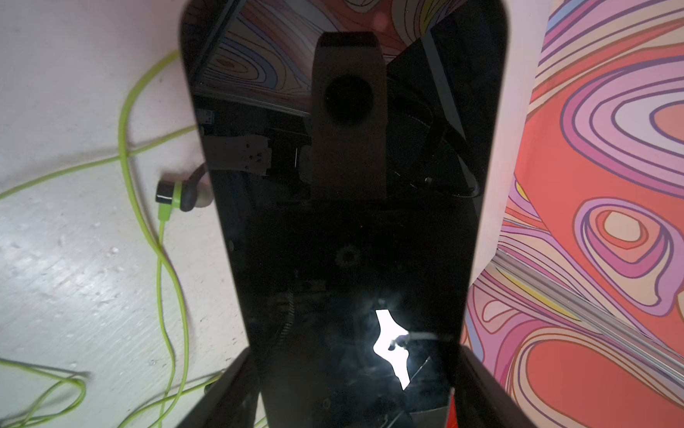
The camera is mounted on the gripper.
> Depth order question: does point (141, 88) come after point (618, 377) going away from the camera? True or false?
false
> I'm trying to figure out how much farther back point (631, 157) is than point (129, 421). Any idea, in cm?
around 18.4 cm
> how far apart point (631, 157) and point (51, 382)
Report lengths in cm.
around 63.1 cm
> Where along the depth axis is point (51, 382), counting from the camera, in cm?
around 13.7 cm
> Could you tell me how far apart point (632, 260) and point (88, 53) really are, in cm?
around 72.9 cm
